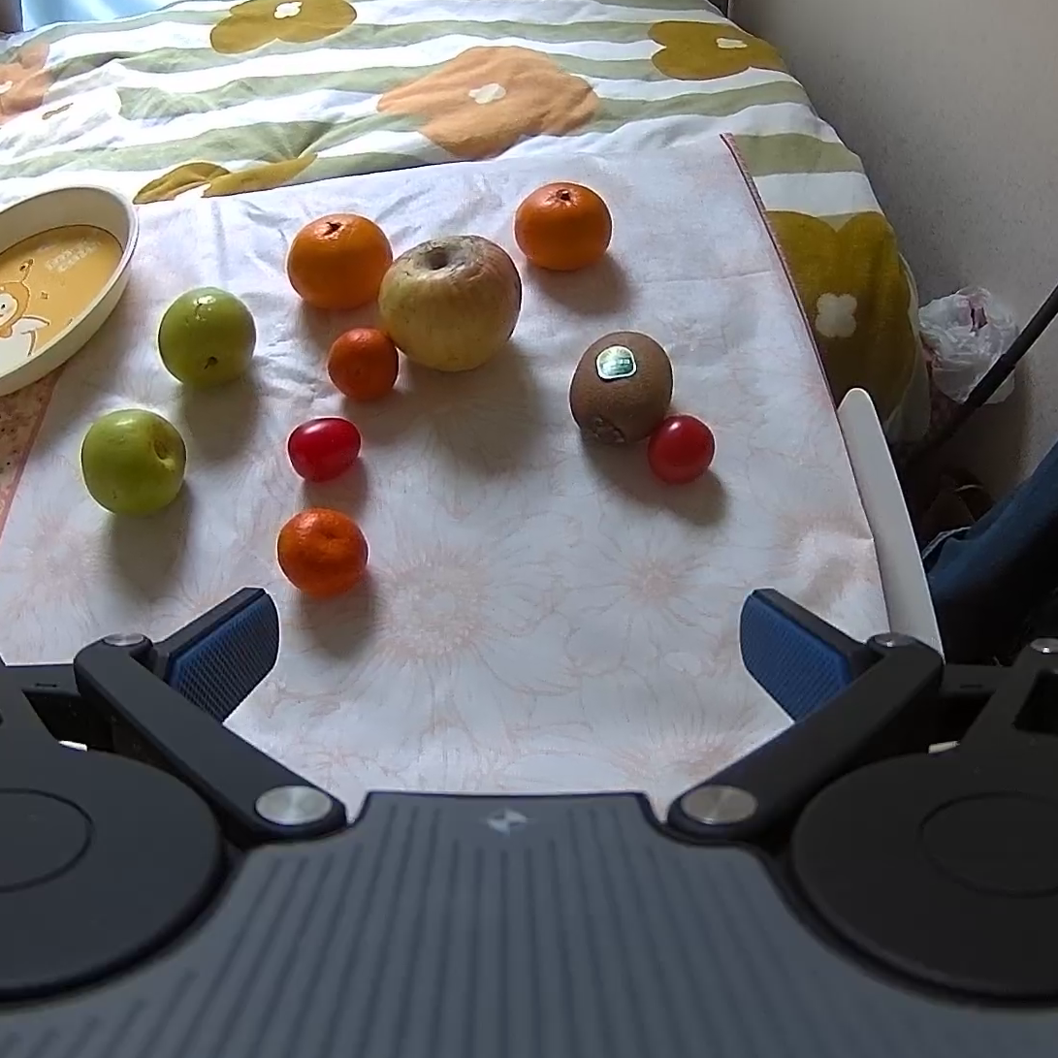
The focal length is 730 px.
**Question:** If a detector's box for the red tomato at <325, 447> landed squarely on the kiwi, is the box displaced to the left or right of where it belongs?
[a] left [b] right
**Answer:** b

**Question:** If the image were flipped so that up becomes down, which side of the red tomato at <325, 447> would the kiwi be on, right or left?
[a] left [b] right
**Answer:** b

